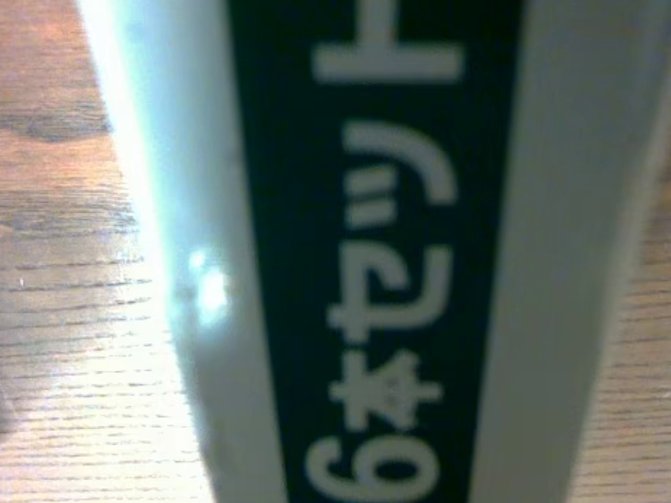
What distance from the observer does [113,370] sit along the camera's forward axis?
129mm

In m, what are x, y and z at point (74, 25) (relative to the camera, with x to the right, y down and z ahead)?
(-0.047, -0.041, 0.090)

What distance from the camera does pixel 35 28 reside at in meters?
0.09

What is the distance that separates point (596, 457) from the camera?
0.13 meters

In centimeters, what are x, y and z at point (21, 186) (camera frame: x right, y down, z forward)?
(-6.7, -1.4, 10.7)

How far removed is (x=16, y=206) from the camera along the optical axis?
0.11 m

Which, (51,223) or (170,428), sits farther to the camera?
(170,428)

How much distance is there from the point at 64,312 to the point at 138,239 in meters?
0.03

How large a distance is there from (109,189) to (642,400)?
5.54 inches

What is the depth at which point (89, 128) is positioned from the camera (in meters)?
0.10

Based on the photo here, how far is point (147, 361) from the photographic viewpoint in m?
0.13

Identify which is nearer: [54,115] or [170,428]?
[54,115]

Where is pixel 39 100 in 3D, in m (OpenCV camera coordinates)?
(-0.058, -0.030, 0.097)

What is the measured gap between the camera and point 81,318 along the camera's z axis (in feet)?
0.40

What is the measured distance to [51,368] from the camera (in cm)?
13.1

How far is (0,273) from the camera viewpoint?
0.12m

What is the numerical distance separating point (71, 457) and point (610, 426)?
6.16 inches

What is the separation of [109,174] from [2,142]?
22mm

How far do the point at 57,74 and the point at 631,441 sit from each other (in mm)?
165
